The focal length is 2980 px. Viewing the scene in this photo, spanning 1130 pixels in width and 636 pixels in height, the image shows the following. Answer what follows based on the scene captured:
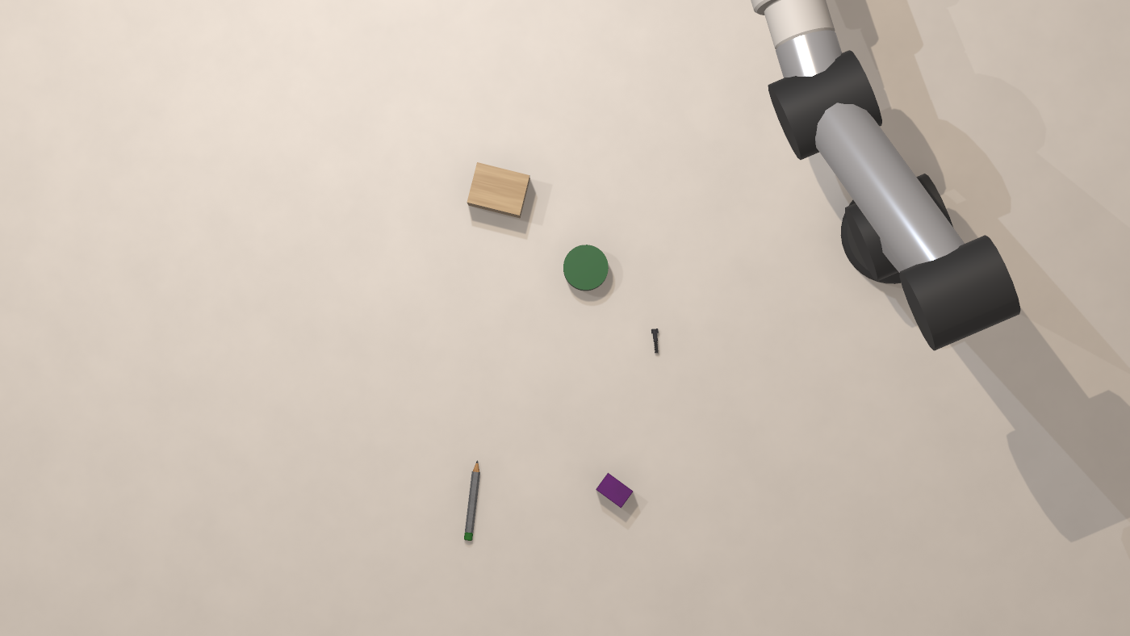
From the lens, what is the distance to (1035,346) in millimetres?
3232

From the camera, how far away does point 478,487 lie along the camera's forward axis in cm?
322.2

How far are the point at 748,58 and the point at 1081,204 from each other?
0.395 meters

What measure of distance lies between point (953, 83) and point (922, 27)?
0.230ft

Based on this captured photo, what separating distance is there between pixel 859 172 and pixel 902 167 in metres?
0.044

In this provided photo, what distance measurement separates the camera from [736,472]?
3227 mm

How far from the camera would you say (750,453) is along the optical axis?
3.228 m

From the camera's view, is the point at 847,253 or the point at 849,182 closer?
the point at 849,182

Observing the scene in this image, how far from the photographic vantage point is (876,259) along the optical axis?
10.202 feet

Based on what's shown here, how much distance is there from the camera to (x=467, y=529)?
3217mm

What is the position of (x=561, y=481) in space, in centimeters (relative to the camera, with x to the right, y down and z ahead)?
(-0.4, 17.7, 322.7)

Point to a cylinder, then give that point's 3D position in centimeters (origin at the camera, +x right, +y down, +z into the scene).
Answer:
[585, 267], at (2.2, -5.4, 320.9)

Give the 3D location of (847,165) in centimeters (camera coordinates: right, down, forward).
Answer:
(28.4, -15.3, 300.9)

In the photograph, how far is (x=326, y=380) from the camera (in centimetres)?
323.1

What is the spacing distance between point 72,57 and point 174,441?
43.2 cm

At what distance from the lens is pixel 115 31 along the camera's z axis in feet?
10.650

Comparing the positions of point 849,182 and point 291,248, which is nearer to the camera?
point 849,182
